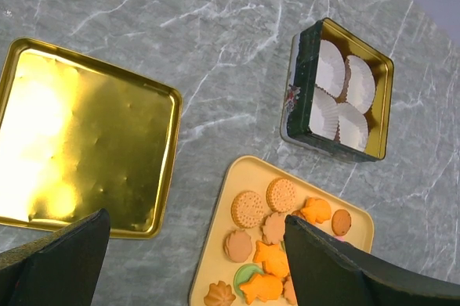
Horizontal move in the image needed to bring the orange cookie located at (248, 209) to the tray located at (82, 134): left.
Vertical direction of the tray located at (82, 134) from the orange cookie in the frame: up
